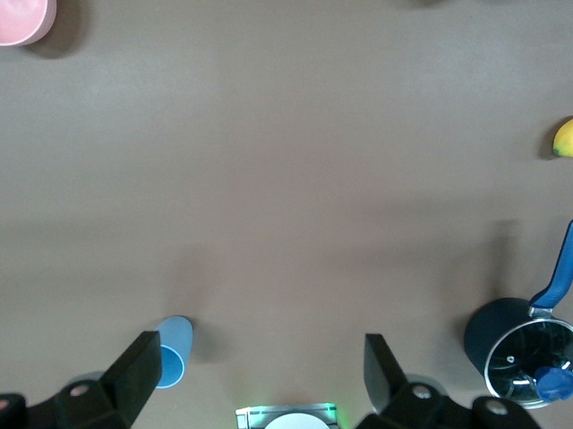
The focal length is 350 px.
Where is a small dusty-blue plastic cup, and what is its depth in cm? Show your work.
Position in the image: (175, 330)
Edges: (174, 315), (174, 385)
Size in pixels = 385 − 315 = 70 px
Real size ≈ 11.9 cm
Distance from the camera = focal length × real size ÷ size in pixels = 350 × 11.9 ÷ 70 = 59.5 cm
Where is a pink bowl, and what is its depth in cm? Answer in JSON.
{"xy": [27, 20], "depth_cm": 48.4}
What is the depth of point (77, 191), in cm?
55.8
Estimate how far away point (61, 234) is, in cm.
57.5
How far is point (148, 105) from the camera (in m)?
0.528
